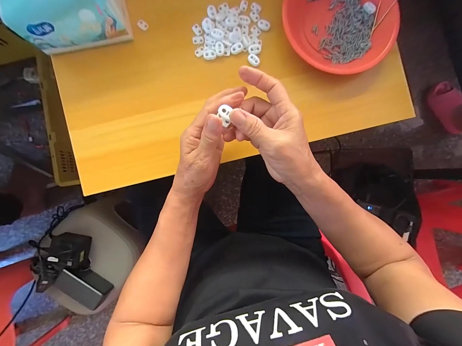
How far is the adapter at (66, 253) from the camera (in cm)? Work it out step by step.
Edges: (47, 250), (90, 250)
Real size ≈ 11.7 cm
Size in pixels = 90 - 47 = 43 px
Focal length ≈ 200 px
Depth = focal length * real size / size in pixels = 200 * 11.7 / 43 = 54.4 cm
